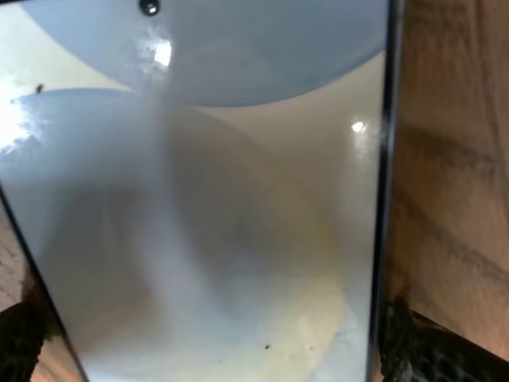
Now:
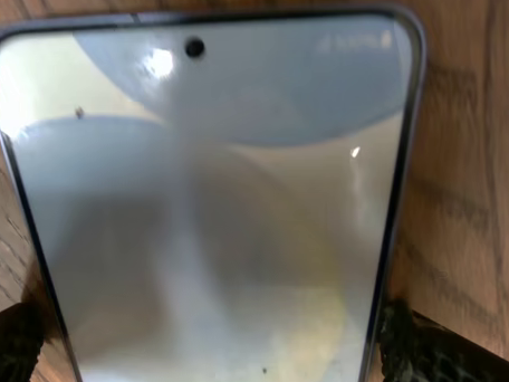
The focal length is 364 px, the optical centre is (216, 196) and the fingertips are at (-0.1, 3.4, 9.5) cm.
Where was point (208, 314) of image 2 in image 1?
[199, 298]
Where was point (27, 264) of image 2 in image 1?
[16, 255]
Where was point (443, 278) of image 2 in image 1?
[451, 237]
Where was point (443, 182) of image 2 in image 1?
[441, 131]
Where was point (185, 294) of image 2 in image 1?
[174, 279]
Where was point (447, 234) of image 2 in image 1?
[450, 188]
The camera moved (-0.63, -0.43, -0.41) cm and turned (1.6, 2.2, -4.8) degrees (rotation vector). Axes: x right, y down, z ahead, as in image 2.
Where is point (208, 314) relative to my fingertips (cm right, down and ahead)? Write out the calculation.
In image 1: (199, 298)
Lens distortion: small
Without the rotation = (199, 298) rotated by (-1.6, -2.2, 4.8) degrees = (176, 307)
Parallax in x = 176 - 208 = -32 px
Pixels from centre = 176 - 216 = -40 px
Depth = (focal length * move right - pixels from centre * move ahead) / parallax = (364 * (-0.63) - (-40) * (-0.41)) / (-32) = (-229.32 - 16.4) / (-32) = -245.72 / (-32) = 7.7 cm
Right of the camera = (x - centre x) * depth / focal length = (208 - 216) * 7.7 / 364 = -0.2 cm
Down from the camera = (y - centre y) * depth / focal length = (314 - 196) * 7.7 / 364 = 2.5 cm
From the fingertips = (right, down, depth) - fingertips = (-0.2, 2.5, 7.7) - (-0.1, 3.4, 9.5) = (-0.1, -0.9, -1.8) cm
Between the fingers? maybe
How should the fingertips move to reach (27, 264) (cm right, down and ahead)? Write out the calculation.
In image 1: (16, 255)
Lens distortion: small
Without the rotation = (16, 255) rotated by (-1.6, -2.2, 4.8) degrees = (-8, 249)
Parallax in x = -8 - 27 = -35 px
Pixels from centre = -8 - 216 = -224 px
Depth = (focal length * move right - pixels from centre * move ahead) / parallax = (364 * (-0.63) - (-224) * (-0.41)) / (-35) = (-229.32 - 91.84) / (-35) = -321.16 / (-35) = 9.2 cm
Right of the camera = (x - centre x) * depth / focal length = (27 - 216) * 9.2 / 364 = -4.8 cm
Down from the camera = (y - centre y) * depth / focal length = (264 - 196) * 9.2 / 364 = 1.7 cm
From the fingertips = (right, down, depth) - fingertips = (-4.8, 1.7, 9.2) - (-0.1, 3.4, 9.5) = (-4.7, -1.7, -0.3) cm
Between the fingers? maybe
